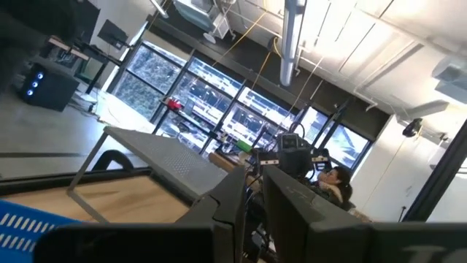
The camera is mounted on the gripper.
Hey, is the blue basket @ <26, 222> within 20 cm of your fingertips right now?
no

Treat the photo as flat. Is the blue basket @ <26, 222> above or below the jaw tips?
below

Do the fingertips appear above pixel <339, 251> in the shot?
yes

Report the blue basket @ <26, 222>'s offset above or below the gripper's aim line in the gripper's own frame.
14.9 cm down

